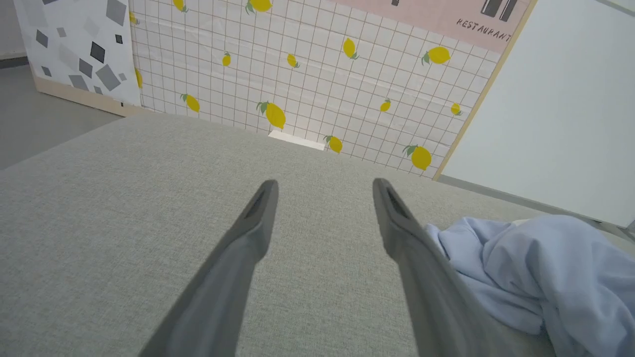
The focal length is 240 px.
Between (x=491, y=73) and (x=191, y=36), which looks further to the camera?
(x=191, y=36)

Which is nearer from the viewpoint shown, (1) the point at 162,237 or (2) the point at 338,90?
(1) the point at 162,237

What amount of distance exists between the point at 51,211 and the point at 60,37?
114.4cm

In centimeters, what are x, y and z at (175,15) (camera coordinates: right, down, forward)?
(-47.4, -51.7, 79.3)

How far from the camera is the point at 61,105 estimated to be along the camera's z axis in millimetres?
986

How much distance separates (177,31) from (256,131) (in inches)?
16.93

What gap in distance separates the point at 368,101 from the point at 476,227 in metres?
0.656

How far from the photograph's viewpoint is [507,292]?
21.7 centimetres

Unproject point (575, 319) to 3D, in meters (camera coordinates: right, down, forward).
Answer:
(0.195, 0.113, 0.166)

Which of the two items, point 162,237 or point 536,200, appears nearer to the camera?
point 162,237

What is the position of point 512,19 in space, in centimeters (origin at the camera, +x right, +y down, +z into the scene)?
(57.7, -43.9, 67.8)

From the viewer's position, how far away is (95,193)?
9.41 inches

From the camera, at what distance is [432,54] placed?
2.471 ft

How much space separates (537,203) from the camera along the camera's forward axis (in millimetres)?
1142

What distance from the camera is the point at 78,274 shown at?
17.2cm

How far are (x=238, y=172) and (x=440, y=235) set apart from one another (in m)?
0.253

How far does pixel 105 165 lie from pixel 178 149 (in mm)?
83

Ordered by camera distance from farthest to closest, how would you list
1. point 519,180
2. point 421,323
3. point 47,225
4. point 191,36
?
point 519,180
point 191,36
point 47,225
point 421,323

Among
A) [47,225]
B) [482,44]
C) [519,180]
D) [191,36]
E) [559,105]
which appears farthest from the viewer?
[519,180]

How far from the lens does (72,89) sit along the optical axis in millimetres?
989

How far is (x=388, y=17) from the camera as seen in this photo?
722mm

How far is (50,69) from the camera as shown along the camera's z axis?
37.47 inches

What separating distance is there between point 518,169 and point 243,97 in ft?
4.070
